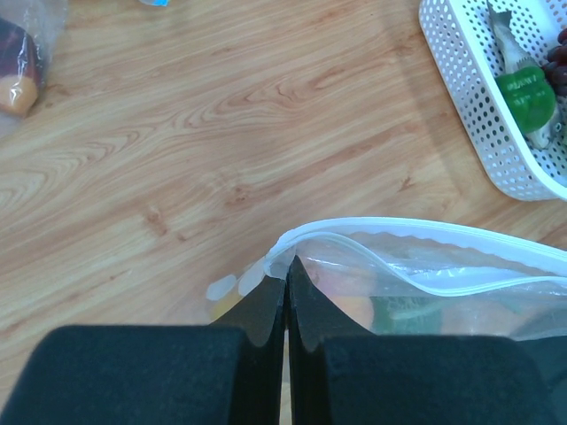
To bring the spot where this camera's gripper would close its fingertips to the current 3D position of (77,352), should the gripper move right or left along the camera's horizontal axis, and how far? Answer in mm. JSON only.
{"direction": "left", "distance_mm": 18}

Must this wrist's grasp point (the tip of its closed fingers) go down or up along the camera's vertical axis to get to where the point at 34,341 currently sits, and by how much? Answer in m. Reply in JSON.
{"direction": "down", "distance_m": 0.096}

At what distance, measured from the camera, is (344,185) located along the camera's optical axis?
393mm

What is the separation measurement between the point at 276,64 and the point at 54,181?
0.907ft

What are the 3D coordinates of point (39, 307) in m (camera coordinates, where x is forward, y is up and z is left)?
(0.322, -0.087, 0.236)

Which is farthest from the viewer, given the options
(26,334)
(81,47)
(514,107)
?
(81,47)

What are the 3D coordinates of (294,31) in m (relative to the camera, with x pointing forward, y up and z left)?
(0.427, 0.229, -0.006)

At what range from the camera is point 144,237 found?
13.77 inches

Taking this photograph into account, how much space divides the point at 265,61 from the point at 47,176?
0.883 ft

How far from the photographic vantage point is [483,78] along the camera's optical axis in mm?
347

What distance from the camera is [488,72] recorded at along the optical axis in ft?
1.138

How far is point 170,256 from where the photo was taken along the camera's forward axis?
350 mm

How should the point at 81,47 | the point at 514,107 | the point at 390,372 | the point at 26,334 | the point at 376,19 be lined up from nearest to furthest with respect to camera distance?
1. the point at 390,372
2. the point at 26,334
3. the point at 514,107
4. the point at 81,47
5. the point at 376,19

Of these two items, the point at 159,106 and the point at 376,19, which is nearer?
the point at 159,106

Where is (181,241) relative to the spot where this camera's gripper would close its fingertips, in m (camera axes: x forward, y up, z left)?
(0.205, -0.006, 0.110)

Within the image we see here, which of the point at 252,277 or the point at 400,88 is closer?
the point at 252,277

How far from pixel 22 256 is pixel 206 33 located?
313 millimetres

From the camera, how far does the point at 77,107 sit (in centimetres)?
36.8

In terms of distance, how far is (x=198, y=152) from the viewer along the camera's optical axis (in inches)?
14.83

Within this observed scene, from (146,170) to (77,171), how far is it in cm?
6.9

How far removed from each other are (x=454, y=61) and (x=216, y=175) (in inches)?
11.92

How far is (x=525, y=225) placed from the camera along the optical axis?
1.364 ft

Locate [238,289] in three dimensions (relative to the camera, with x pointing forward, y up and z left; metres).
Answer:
(0.351, -0.076, 0.051)

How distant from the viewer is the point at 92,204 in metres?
0.349

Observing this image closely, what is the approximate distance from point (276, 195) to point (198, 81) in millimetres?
161

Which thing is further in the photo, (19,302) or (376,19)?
(376,19)

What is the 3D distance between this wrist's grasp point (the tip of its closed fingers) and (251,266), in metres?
0.216
